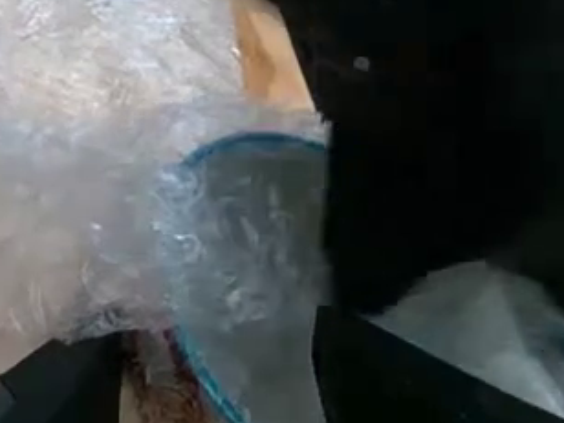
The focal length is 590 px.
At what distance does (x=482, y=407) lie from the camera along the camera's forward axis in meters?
0.073

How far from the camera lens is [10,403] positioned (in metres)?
0.062

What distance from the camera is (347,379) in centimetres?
9.2

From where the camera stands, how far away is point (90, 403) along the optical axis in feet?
0.243

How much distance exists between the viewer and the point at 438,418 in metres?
0.071

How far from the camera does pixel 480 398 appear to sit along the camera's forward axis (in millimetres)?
75

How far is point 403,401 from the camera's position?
7.8 cm
